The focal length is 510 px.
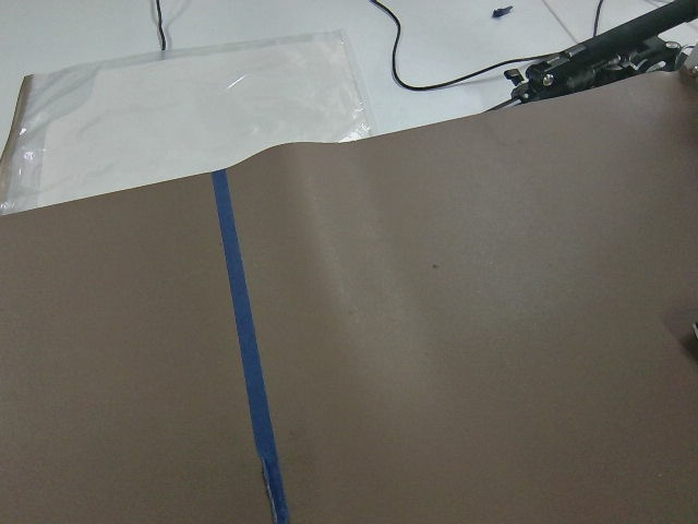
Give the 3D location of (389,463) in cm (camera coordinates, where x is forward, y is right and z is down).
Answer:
(25.9, 2.1, 10.1)

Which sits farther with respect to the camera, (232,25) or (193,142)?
(232,25)

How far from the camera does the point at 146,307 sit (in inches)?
12.16

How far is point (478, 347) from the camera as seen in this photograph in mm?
289

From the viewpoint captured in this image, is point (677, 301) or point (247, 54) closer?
point (677, 301)

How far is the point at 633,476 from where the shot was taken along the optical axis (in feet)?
0.828

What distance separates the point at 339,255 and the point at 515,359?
122 mm

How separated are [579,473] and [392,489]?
0.095 metres

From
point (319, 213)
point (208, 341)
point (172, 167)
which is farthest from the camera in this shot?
point (172, 167)

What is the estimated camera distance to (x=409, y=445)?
26.3 centimetres

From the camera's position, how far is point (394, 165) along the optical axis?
35.9 centimetres

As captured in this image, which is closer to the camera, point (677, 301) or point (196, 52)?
point (677, 301)

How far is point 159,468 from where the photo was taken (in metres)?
0.261

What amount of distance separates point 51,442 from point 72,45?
519mm

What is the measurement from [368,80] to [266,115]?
12.1cm

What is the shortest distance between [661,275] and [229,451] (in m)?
0.272

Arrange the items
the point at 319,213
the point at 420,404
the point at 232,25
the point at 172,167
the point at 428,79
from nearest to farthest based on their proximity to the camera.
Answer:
the point at 420,404, the point at 319,213, the point at 172,167, the point at 428,79, the point at 232,25

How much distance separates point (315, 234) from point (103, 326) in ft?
0.461

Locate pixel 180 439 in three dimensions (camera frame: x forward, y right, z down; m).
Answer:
(0.268, -0.089, 0.092)

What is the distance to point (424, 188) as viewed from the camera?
34.9cm

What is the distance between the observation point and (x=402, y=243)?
0.326 meters

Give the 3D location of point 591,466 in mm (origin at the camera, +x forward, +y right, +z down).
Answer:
(255, 122, 102)

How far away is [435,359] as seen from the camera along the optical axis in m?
0.286
